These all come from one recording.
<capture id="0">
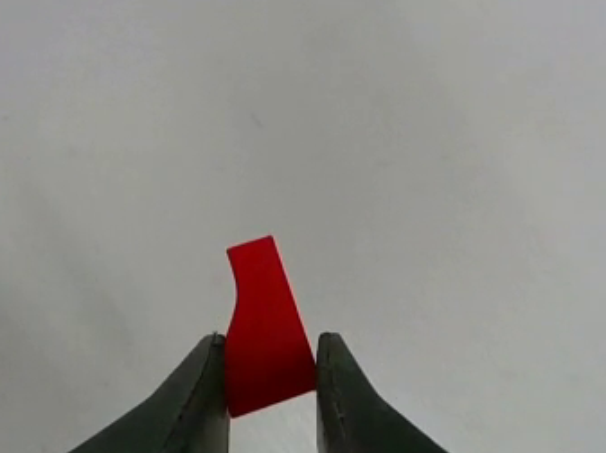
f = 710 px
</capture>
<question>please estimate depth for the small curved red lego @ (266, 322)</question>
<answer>0.145 metres</answer>
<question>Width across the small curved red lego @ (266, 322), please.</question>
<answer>0.016 metres</answer>
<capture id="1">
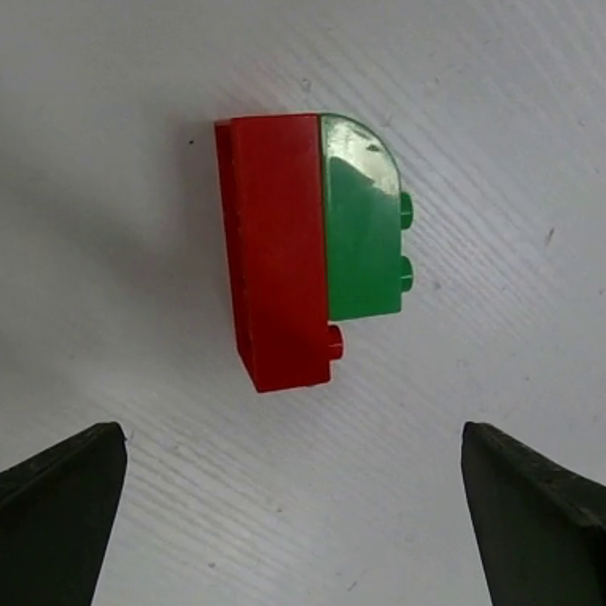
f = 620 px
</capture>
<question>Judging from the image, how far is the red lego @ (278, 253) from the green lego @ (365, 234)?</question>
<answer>0.021 metres</answer>
